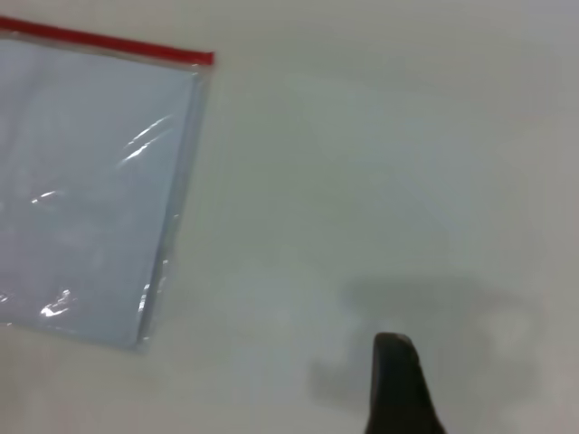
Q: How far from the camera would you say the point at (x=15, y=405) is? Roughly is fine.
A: 0.41 metres
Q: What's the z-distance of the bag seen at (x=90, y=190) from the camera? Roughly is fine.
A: 0.44 metres
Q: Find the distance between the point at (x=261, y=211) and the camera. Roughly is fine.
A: 0.43 metres
